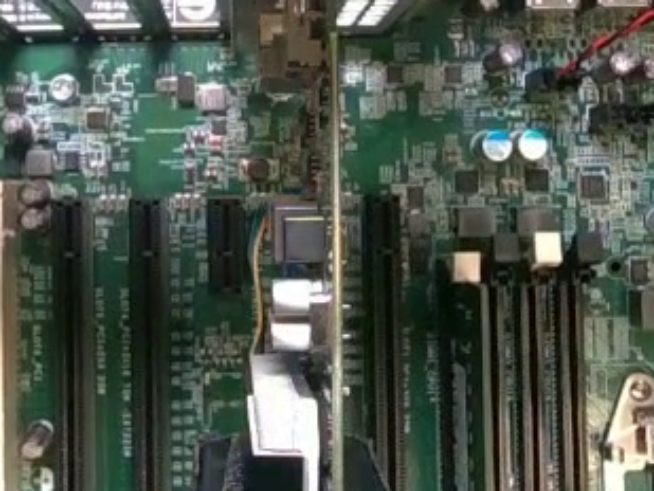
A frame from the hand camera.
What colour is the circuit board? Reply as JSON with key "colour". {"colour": "green"}
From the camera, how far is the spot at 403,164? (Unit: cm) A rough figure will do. 23 centimeters
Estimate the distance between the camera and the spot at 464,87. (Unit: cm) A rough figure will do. 23 centimeters
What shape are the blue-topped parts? They are round when seen from above.
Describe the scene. The camera looks down at a computer motherboard covered in small electronic parts, with long expansion slots on the left and a group of narrow slots on the right. A thin board-like object stands edge-on near the middle, with white and silvery parts beside it. A red wire and a dark one run in at the upper right, and a metal bracket sits at the lower right.
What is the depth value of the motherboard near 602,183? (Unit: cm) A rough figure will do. 23 centimeters
